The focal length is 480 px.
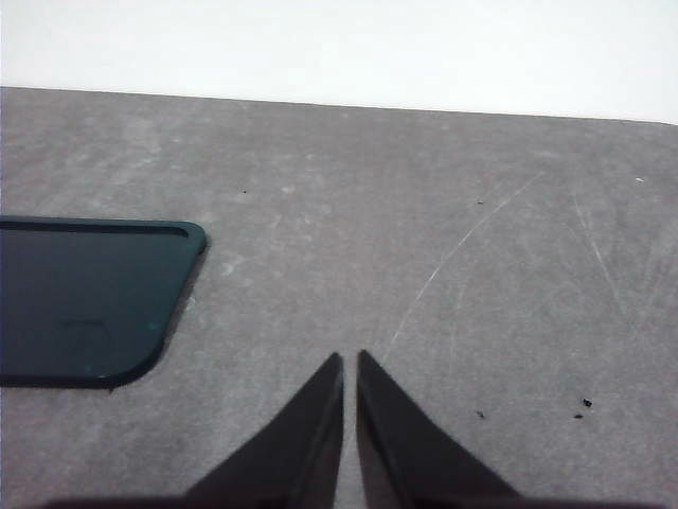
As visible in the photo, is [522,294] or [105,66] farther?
[105,66]

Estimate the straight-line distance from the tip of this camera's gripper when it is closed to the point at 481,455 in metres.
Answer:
0.147

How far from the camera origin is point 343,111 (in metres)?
0.678

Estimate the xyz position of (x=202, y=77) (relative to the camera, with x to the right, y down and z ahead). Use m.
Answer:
(-0.202, -0.245, 0.671)

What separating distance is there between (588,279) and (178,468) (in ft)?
1.019

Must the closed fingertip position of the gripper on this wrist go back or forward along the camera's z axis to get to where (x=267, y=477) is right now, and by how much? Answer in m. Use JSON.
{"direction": "back", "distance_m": 0.052}

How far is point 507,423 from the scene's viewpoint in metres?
0.252

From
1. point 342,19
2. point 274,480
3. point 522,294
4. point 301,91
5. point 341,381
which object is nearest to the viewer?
point 274,480

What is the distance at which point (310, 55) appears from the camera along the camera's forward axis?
656mm

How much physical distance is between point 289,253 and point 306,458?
0.991ft

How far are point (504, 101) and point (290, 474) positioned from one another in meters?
0.708

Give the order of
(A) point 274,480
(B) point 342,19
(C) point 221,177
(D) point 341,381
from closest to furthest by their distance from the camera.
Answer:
1. (A) point 274,480
2. (D) point 341,381
3. (C) point 221,177
4. (B) point 342,19

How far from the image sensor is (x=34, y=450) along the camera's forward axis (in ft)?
0.733

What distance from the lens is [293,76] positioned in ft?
2.200

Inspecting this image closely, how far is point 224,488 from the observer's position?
6.8 cm

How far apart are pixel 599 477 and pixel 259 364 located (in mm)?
183

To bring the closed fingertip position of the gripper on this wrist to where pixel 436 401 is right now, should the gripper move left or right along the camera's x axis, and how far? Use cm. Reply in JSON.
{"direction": "right", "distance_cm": 4.8}

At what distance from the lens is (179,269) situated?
1.108ft

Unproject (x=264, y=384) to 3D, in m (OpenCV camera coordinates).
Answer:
(-0.046, 0.073, 0.265)

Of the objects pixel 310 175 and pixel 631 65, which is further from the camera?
pixel 631 65

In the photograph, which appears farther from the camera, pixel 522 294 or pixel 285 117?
pixel 285 117

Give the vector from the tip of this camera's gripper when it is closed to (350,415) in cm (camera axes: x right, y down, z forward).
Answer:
(0.0, 5.5, 12.6)

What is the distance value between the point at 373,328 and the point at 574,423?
4.88 inches

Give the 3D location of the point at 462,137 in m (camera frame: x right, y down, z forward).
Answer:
(0.148, -0.150, 0.619)

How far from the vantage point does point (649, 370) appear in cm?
29.1

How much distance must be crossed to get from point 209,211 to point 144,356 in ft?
0.587

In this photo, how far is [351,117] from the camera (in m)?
0.662
